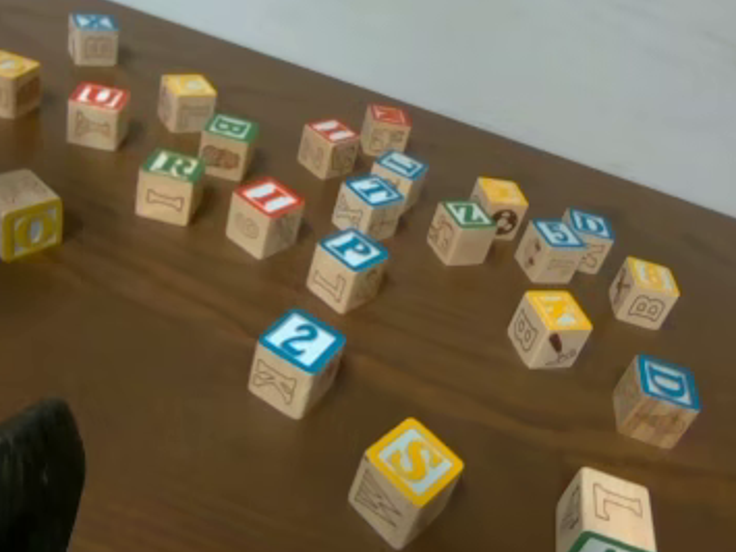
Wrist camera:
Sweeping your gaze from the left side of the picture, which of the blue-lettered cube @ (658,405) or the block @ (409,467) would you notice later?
the blue-lettered cube
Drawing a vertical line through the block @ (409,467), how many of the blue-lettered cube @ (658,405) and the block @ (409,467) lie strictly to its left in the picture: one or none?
none
